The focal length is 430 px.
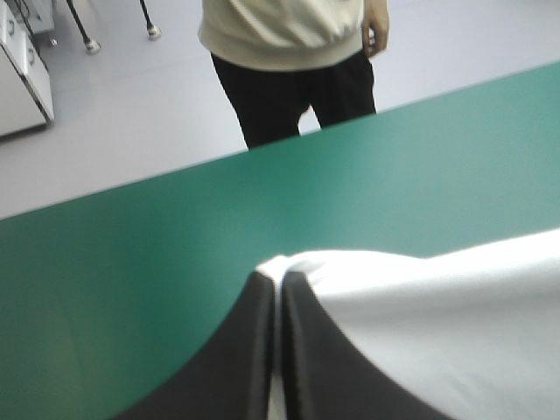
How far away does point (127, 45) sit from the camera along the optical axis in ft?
8.846

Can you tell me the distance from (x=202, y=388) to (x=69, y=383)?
52.6 cm

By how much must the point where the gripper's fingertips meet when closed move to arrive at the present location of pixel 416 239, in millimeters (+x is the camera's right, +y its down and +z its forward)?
(189, 37, 468)

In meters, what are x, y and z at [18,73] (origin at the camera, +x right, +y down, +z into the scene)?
(-1.198, -0.534, 2.035)

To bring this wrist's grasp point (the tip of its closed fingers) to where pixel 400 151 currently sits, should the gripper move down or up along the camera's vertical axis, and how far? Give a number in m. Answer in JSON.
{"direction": "up", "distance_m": 0.091}

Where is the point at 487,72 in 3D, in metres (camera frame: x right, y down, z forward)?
(0.966, -0.533, 2.000)

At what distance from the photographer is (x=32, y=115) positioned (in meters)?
2.183

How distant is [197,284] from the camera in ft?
1.875

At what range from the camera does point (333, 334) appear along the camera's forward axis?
3.32 inches

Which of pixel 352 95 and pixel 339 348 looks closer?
pixel 339 348

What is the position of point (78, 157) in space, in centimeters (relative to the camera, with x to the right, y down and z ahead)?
(-93.1, -14.4, 204.9)

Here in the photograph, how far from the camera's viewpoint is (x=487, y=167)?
2.168 ft

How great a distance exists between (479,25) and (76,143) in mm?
2109

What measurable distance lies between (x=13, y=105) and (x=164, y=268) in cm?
194.3

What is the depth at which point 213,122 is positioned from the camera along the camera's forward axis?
211.6 centimetres

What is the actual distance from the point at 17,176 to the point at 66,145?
25.3 cm

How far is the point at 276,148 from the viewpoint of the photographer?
2.411 ft

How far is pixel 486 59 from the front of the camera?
206.4 centimetres

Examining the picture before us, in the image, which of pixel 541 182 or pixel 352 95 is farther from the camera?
pixel 352 95

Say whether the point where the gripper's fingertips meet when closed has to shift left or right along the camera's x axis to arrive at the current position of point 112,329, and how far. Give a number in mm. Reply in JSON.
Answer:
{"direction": "left", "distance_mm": 205}

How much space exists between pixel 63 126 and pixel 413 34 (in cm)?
185.3

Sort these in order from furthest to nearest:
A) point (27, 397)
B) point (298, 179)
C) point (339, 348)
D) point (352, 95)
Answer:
point (352, 95) → point (298, 179) → point (27, 397) → point (339, 348)

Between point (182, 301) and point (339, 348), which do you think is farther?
point (182, 301)

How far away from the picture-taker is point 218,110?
2179 mm

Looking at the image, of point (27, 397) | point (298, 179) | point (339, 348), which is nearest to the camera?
point (339, 348)

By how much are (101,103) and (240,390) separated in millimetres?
2484

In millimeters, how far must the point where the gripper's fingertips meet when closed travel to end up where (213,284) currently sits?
467
